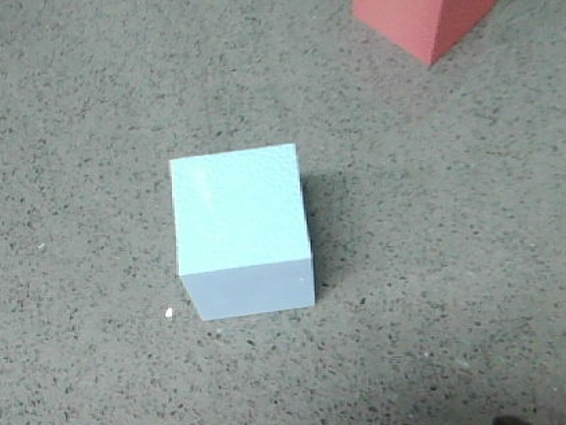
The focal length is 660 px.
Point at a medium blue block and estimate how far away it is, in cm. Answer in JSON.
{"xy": [242, 240], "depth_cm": 29.5}
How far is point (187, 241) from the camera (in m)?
0.30
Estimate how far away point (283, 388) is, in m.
0.33
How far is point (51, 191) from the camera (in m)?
0.38
